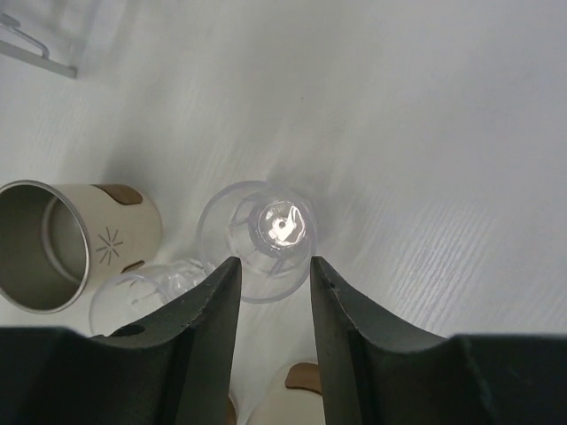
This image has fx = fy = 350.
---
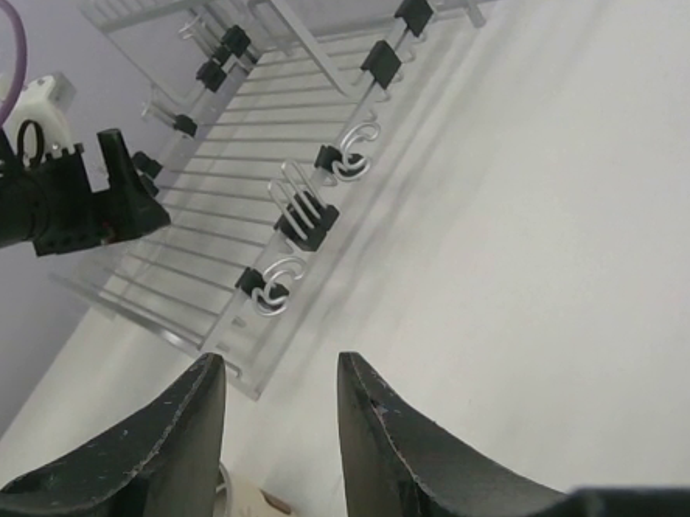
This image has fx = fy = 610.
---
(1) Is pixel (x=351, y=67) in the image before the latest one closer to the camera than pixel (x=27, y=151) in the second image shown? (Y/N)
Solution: Y.
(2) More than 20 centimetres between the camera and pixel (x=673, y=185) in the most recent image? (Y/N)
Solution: Y.
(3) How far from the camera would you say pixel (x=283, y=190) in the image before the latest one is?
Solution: About 24.3 centimetres.
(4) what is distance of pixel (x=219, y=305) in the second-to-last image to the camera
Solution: About 9.3 centimetres.
